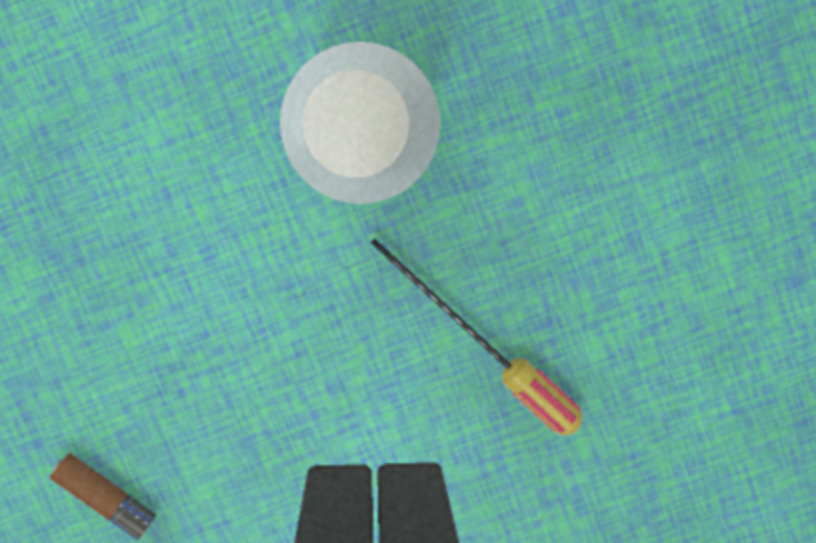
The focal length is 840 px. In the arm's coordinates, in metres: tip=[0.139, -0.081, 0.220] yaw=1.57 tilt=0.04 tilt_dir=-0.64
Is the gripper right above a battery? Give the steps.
Battery: pixel (102, 496)
Going straight down, the gripper lands at: (381, 284)
Offset right in the image ≈ -0.130 m
Offset up in the image ≈ -0.093 m
Image right, in the arm's axes = (cos(yaw), sin(yaw)) = (cos(1.57), sin(1.57)) = (0.001, 1.000)
Image up, in the arm's axes = (-sin(yaw), cos(yaw)) = (-1.000, 0.001)
Move = offset right × image right + offset up × image up = -0.130 × (0.001, 1.000) + (-0.093) × (-1.000, 0.001) = (0.093, -0.130) m
Target = tip + move = (0.139, -0.081) + (0.093, -0.130) = (0.232, -0.211) m
Distance to move = √(0.093² + (-0.130)²) = 0.160 m
Lined up (within 0.02 m)? 0.160 ≥ 0.02, so no
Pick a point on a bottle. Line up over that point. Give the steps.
Bottle: pixel (359, 122)
Going straight down, the gripper lands at: (381, 284)
Offset right in the image ≈ -0.004 m
Offset up in the image ≈ 0.072 m
Image right, in the arm's axes = (cos(yaw), sin(yaw)) = (cos(1.57), sin(1.57)) = (0.001, 1.000)
Image up, in the arm's axes = (-sin(yaw), cos(yaw)) = (-1.000, 0.001)
Move = offset right × image right + offset up × image up = -0.004 × (0.001, 1.000) + 0.072 × (-1.000, 0.001) = (-0.072, -0.004) m
Target = tip + move = (0.139, -0.081) + (-0.072, -0.004) = (0.067, -0.085) m
Distance to move = √((-0.072)² + (-0.004)²) = 0.072 m
Already lined up (within 0.02 m)? 0.072 ≥ 0.02, so no
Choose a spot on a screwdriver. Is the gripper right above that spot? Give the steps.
Screwdriver: pixel (513, 372)
Going straight down, the gripper lands at: (381, 284)
Offset right in the image ≈ 0.057 m
Offset up in the image ≈ -0.039 m
Image right, in the arm's axes = (cos(yaw), sin(yaw)) = (cos(1.57), sin(1.57)) = (0.001, 1.000)
Image up, in the arm's axes = (-sin(yaw), cos(yaw)) = (-1.000, 0.001)
Move = offset right × image right + offset up × image up = 0.057 × (0.001, 1.000) + (-0.039) × (-1.000, 0.001) = (0.039, 0.057) m
Target = tip + move = (0.139, -0.081) + (0.039, 0.057) = (0.178, -0.024) m
Distance to move = √(0.039² + 0.057²) = 0.069 m
Lined up (within 0.02 m)? 0.069 ≥ 0.02, so no
